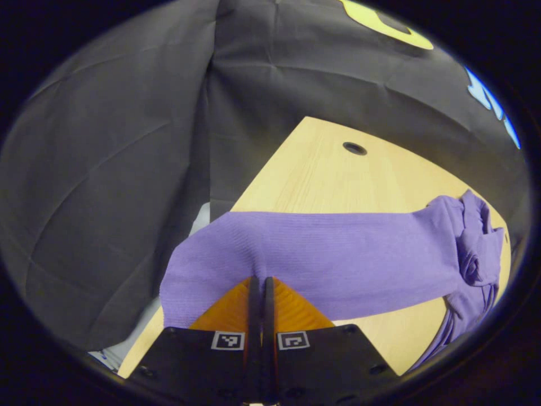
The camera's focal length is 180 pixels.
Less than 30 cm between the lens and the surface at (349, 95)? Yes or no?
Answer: no
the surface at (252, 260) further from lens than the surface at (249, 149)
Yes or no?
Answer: no
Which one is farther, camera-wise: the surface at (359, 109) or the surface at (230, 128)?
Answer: Ranking the surface at (359, 109) and the surface at (230, 128) by depth, the farther comes out as the surface at (230, 128).
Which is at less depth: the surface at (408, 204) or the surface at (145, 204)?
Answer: Between the surface at (408, 204) and the surface at (145, 204), the one closer to the camera is the surface at (408, 204).
